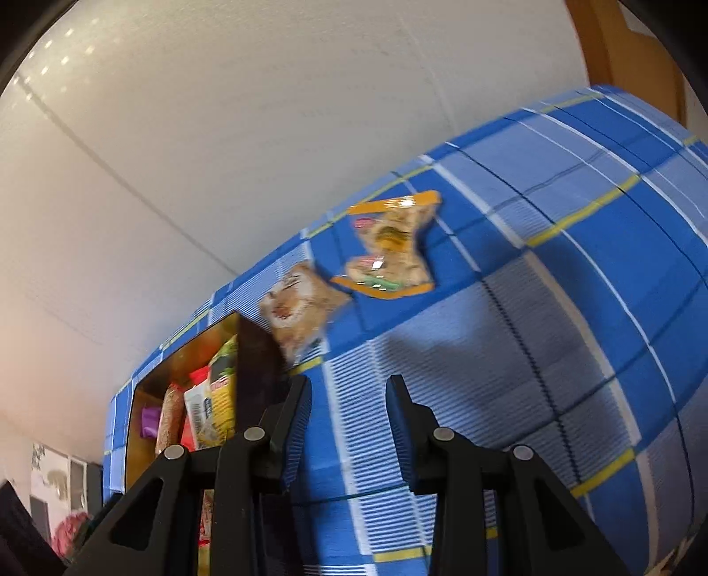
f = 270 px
Looking from the camera, how much further away is the surface at (178, 167) than the surface at (472, 292)? 8.5 centimeters
How much distance separates the camera from the surface at (320, 210)? 35.0 centimeters
Estimate how far the surface at (472, 292) lies from the surface at (320, 210) in the physical scene. 24.9 centimeters
Looking at this photo, what's the depth of the surface at (282, 483)? 6.8 centimeters
